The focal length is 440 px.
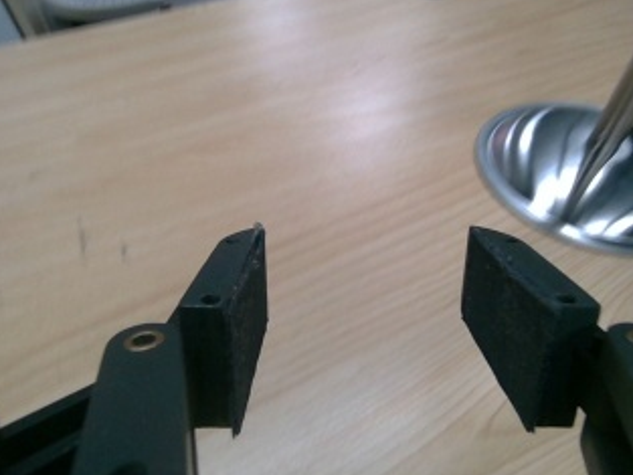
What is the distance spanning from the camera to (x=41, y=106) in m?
0.342

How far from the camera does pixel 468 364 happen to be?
201 millimetres

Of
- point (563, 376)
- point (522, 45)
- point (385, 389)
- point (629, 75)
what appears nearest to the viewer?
point (563, 376)

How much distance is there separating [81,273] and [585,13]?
50.9 cm

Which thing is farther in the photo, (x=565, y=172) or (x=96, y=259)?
(x=565, y=172)

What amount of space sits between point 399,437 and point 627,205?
0.196 meters

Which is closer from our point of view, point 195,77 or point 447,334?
point 447,334

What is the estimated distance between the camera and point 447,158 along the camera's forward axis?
0.965ft

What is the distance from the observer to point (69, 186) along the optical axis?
281mm

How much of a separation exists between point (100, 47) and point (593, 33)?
18.18 inches

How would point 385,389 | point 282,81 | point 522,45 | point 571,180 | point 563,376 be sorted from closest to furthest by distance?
point 563,376 < point 385,389 < point 571,180 < point 282,81 < point 522,45

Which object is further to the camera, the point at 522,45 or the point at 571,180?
the point at 522,45

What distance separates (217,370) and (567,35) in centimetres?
47.0

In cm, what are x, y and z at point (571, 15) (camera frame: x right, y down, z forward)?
(25.6, -22.4, 43.5)

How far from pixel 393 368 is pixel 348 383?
22mm

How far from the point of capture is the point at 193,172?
0.945 ft

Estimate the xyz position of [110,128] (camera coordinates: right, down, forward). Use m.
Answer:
(-0.151, -0.080, 0.321)

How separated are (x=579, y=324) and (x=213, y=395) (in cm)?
6.1

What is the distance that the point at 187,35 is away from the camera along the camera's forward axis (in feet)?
1.360

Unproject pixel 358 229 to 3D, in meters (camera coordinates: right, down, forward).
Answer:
(0.025, -0.005, 0.255)

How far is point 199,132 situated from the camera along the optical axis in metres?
0.317

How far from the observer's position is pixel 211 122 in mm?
324

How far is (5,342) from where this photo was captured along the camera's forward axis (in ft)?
0.695
